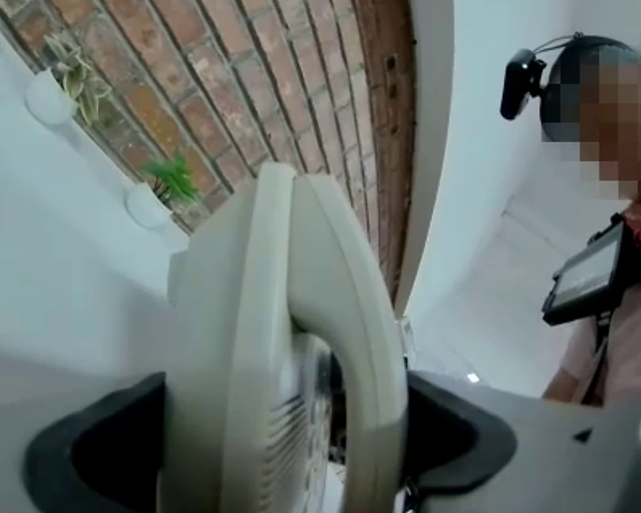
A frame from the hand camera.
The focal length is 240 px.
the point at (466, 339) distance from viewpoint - 310.9 centimetres.
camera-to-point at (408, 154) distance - 76.2 centimetres.
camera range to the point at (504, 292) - 259.2 centimetres.
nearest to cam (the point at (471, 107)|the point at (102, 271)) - The point at (102, 271).
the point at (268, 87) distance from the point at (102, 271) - 39.1 centimetres.
